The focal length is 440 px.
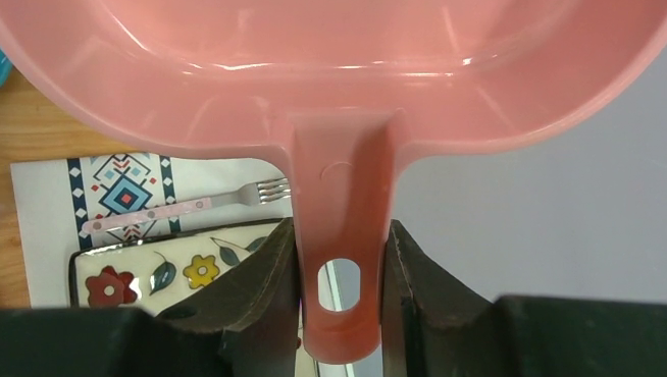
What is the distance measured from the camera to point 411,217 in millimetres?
417

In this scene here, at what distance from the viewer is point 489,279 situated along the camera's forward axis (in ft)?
1.17

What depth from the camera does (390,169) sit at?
10.5 cm

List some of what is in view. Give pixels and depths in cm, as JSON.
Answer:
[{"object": "dustpan", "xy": [339, 35], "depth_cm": 11.0}]

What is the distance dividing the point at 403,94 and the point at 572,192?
23.2 cm

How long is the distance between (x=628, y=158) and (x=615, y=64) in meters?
0.20

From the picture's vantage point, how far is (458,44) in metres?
0.11

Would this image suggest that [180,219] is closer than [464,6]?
No

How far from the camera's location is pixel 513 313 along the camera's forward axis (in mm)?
36

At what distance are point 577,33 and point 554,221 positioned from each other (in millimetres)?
232

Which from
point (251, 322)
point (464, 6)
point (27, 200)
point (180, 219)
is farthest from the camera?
point (180, 219)

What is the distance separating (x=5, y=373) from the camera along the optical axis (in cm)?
3.2

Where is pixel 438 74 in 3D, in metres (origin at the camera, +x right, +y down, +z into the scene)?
(0.028, -0.030, 0.115)

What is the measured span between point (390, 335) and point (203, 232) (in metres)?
0.36

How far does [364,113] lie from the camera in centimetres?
10.5

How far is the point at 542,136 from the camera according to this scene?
97 millimetres

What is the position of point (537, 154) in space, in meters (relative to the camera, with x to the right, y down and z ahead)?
(0.145, -0.024, 0.308)

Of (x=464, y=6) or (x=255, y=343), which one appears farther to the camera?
(x=464, y=6)
